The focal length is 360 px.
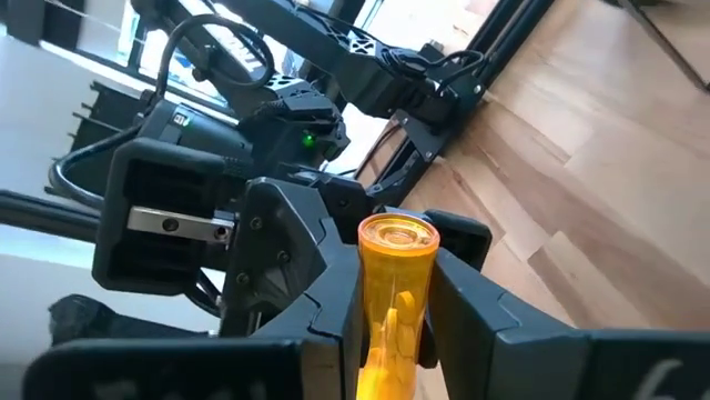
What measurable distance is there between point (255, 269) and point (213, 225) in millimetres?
28

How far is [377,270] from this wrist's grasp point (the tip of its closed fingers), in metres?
0.017

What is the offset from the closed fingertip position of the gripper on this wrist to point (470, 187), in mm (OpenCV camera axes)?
(126, -35, 345)

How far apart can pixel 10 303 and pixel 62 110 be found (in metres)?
1.527

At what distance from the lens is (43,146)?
2.610 m

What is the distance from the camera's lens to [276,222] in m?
0.145

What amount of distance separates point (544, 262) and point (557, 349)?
33.3 cm

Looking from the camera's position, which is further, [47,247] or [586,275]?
[47,247]

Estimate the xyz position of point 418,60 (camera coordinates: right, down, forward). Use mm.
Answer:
(74, -182, 470)

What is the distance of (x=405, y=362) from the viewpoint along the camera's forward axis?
9.8 cm

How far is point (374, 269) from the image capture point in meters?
0.093

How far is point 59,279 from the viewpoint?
2820mm

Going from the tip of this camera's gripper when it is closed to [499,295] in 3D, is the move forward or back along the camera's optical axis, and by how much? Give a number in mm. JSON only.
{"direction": "back", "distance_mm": 35}

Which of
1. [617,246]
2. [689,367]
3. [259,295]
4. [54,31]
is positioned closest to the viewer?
[689,367]

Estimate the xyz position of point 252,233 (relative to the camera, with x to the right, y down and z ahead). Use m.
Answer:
(-0.046, 0.014, 0.151)

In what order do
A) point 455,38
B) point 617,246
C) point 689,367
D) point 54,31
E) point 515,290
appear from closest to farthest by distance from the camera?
point 689,367, point 617,246, point 515,290, point 455,38, point 54,31

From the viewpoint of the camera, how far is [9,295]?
2711 millimetres

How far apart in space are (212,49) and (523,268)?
350 mm

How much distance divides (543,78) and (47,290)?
369.1cm

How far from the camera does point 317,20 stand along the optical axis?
412 millimetres

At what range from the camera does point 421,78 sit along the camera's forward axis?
17.98 inches

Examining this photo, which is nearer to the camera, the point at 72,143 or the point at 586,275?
the point at 586,275

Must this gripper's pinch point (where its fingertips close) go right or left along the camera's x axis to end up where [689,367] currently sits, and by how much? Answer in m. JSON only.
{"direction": "right", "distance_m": 0.022}

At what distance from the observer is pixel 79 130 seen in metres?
2.655

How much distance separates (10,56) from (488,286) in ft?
11.709

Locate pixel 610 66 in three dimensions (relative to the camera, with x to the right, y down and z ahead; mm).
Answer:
(240, -129, 345)

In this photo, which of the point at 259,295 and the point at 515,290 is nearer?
the point at 259,295
